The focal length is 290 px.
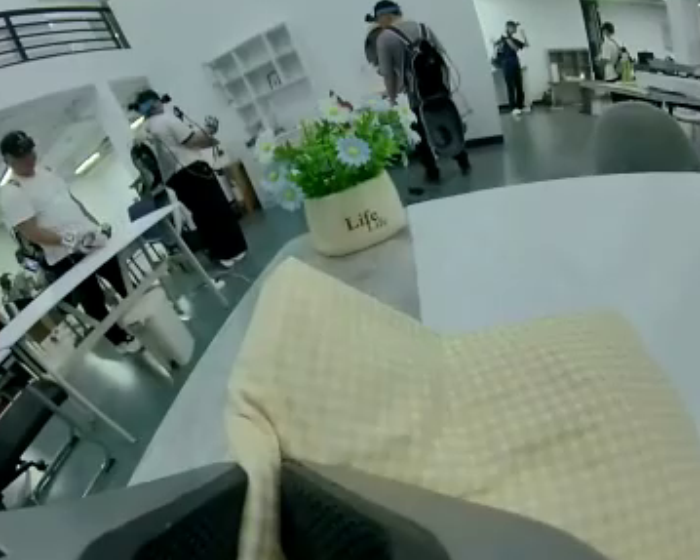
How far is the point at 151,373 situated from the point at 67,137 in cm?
451.9

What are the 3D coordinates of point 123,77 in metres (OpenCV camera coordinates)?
(-2.666, -2.756, 2.712)

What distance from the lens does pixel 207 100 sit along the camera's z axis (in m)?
3.174

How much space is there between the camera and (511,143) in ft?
10.655

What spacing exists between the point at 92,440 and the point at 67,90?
11.698ft

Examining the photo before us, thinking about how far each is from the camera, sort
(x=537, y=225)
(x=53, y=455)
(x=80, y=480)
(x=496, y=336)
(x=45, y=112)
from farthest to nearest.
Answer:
(x=45, y=112) > (x=53, y=455) > (x=80, y=480) > (x=537, y=225) > (x=496, y=336)

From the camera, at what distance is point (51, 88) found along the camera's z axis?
1.809 meters

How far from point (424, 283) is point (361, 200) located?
12.6 centimetres

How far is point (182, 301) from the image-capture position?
2.079 meters

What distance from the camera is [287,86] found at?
10.104 ft

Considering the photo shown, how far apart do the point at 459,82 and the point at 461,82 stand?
0.84 inches

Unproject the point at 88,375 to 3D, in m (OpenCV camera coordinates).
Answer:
(-1.996, 0.711, 1.618)

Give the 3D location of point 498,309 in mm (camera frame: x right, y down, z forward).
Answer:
(123, 22, 242)

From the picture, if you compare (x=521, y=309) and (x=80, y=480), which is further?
(x=80, y=480)

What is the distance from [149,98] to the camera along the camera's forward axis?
1668 mm

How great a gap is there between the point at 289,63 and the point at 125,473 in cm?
390.0

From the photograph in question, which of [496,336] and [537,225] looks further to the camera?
[537,225]

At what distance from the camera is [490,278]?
0.909 feet

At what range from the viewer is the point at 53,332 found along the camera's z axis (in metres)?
2.904

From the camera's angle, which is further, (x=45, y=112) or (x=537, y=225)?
(x=45, y=112)

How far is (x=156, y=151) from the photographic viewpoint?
1744mm

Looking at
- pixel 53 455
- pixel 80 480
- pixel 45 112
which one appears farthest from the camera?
pixel 45 112

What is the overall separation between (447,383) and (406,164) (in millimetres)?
3369
